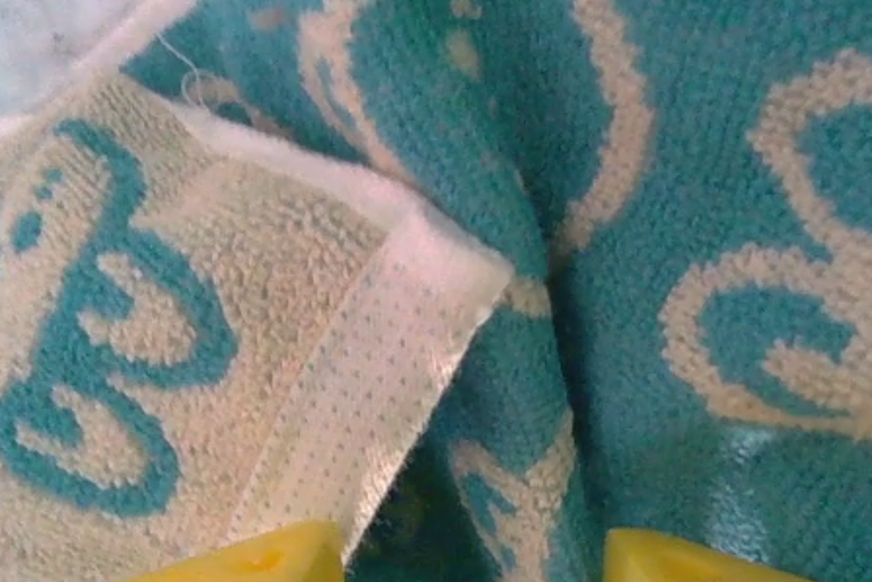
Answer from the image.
How far forward until the jaws are level with the cloth at column 193, row 298? Answer: 0.019 m
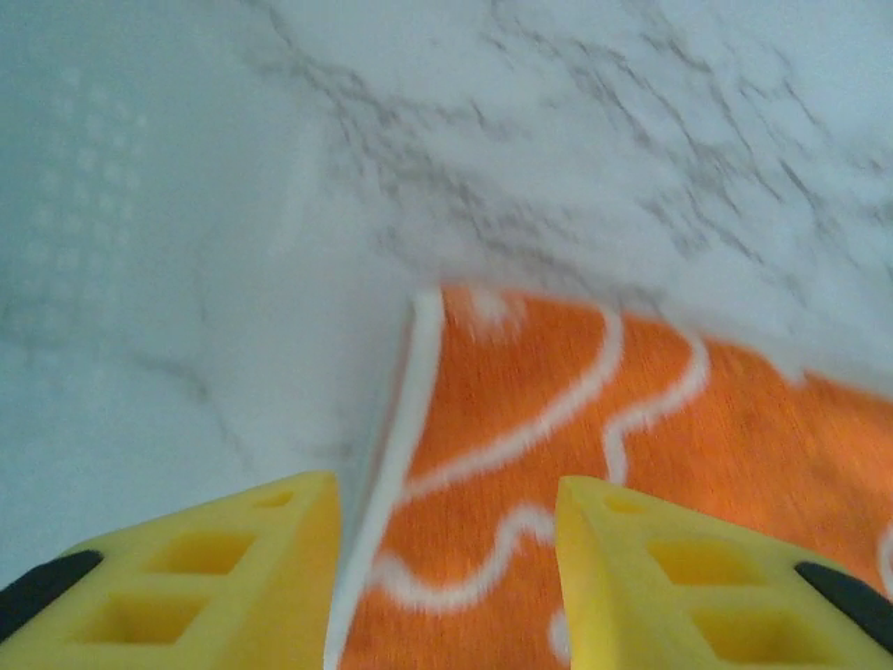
How far forward until the jaws are level with the orange towel at column 553, row 390? Answer: 0.048 m
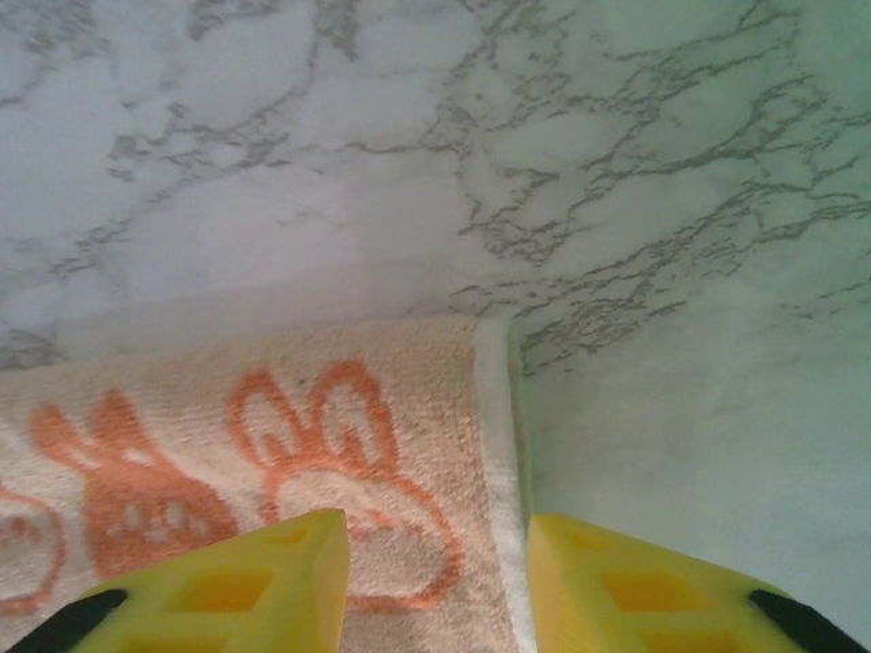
How far forward until the jaws are level with the towel at column 138, row 459? Answer: 0.033 m
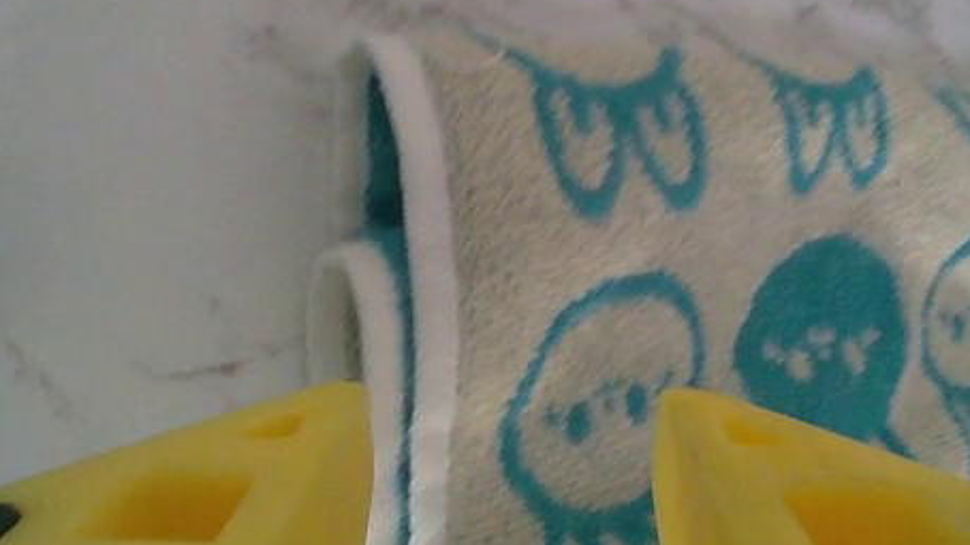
How far forward until the jaws are level with the towel at column 917, row 263? Answer: 0.092 m
